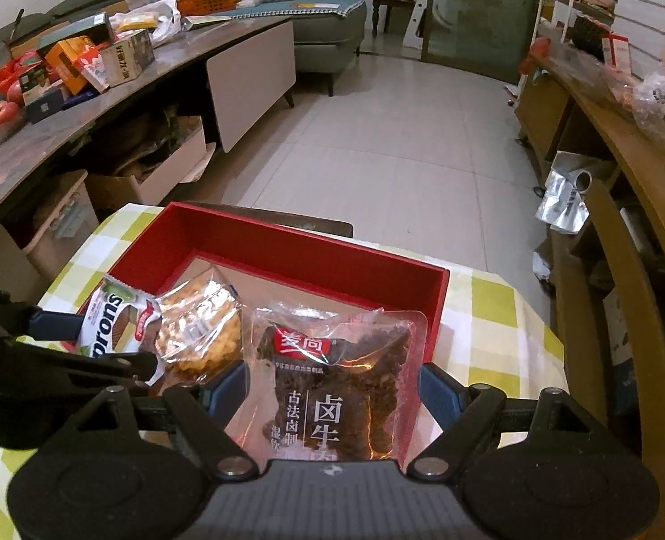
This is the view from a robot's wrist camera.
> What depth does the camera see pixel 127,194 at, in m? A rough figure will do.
~0.56 m
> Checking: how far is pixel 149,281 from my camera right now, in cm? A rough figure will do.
~31 cm
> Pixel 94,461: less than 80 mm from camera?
yes
